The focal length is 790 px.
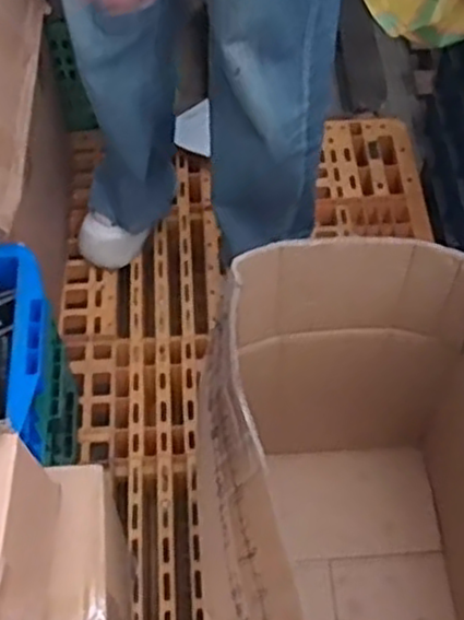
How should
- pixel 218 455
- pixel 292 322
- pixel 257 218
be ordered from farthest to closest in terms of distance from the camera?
1. pixel 257 218
2. pixel 292 322
3. pixel 218 455

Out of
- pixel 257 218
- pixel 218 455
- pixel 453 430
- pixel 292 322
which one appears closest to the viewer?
pixel 218 455

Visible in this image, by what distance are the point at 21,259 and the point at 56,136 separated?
565mm

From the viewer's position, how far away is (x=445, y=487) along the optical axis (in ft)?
3.603

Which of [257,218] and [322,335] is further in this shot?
[257,218]

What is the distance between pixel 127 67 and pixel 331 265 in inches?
17.65

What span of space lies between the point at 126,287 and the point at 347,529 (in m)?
0.562

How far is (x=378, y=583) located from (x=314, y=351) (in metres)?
0.359

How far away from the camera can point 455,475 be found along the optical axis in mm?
1067

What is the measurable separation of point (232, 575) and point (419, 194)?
0.988 metres

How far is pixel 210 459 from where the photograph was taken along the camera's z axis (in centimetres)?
82.8

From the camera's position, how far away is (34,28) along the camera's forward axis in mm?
1213

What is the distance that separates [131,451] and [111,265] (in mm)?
352

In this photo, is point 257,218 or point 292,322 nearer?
point 292,322

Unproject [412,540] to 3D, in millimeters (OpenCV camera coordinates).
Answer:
(259, 331, 1119)

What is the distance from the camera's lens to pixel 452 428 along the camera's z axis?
1036 millimetres

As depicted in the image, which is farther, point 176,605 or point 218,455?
point 176,605

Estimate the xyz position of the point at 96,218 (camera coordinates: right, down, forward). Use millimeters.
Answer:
(-233, -158, 1375)

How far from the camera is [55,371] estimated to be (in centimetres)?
101.5

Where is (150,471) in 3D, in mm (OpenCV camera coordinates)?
(-123, 246, 1198)

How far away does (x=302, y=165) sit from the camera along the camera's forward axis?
1130 mm

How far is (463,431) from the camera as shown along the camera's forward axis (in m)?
1.015

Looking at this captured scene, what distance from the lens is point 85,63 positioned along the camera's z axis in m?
1.100
